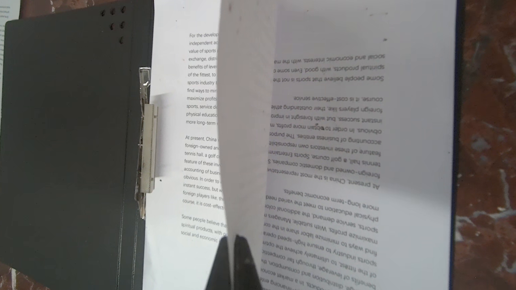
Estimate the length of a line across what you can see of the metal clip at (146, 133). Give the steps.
True size ≈ 12.9 cm
Edges: (145, 214), (148, 67)
Size in pixels = √((148 − 145)² + (214 − 67)²) = 147 px
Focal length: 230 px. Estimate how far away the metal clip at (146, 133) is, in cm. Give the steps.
Distance = focal length × true size ÷ size in pixels = 230 × 12.9 ÷ 147 = 20.2 cm
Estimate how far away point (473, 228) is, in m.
0.128
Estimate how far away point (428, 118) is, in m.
0.134
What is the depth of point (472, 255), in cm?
12.8
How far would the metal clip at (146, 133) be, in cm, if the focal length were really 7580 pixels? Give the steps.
Distance = focal length × true size ÷ size in pixels = 7580 × 12.9 ÷ 147 = 665.2 cm
